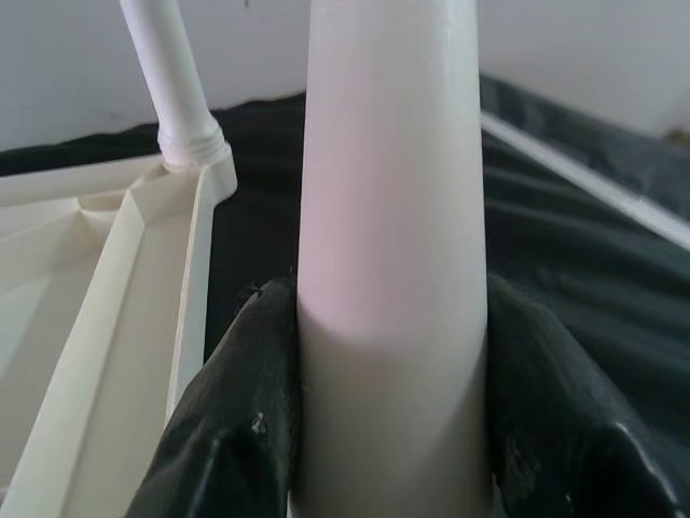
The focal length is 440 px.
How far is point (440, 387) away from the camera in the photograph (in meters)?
0.07

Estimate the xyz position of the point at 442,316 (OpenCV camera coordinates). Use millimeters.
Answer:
(15, 10, 68)

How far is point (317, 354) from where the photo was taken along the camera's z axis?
72mm

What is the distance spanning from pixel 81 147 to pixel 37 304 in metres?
0.26

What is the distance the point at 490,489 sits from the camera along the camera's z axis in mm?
70

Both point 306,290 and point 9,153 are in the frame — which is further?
point 9,153

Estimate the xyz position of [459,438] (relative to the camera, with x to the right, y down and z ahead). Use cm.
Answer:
(1.8, 2.9, 6.7)

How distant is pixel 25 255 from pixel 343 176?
0.845 ft

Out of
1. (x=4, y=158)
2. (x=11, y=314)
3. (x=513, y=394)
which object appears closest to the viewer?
(x=513, y=394)

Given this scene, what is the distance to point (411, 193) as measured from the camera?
0.07 meters

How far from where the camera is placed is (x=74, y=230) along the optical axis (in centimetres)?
27.0

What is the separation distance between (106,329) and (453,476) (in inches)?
7.69

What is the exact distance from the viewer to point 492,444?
6.9 cm

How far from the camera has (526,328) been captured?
0.07 metres

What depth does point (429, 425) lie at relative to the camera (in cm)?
6.6

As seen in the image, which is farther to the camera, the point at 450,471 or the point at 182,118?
the point at 182,118

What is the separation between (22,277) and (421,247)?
26.7 cm

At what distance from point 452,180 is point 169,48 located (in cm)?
27.6

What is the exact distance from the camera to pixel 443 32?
0.07m

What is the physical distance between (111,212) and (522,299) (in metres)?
0.28

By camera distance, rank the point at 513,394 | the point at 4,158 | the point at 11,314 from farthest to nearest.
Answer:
the point at 4,158 → the point at 11,314 → the point at 513,394

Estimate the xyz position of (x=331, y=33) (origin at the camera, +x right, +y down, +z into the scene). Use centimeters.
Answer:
(-0.2, -3.8, 7.6)
